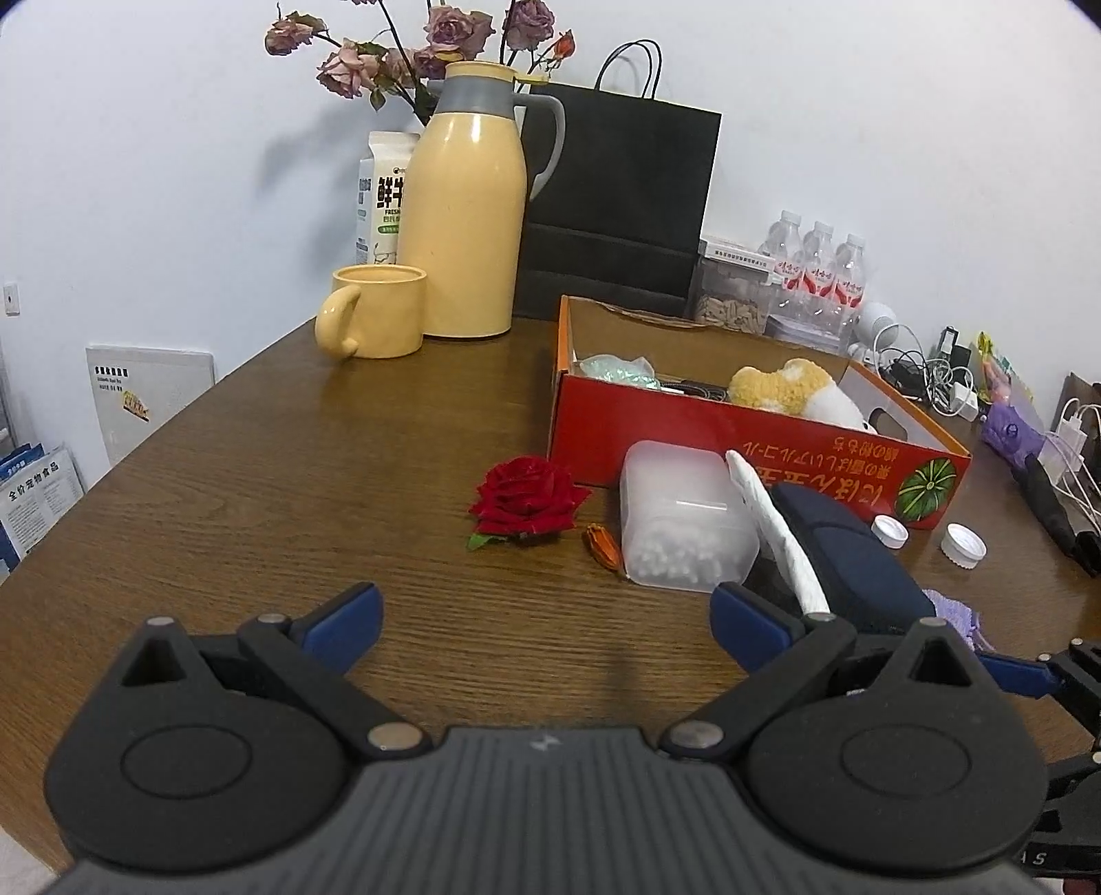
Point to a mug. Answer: (376, 312)
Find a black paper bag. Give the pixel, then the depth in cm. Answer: (620, 207), 60.3cm
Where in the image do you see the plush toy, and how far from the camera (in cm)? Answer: (785, 386), 40.4cm
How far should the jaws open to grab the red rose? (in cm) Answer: About 5.1cm across.
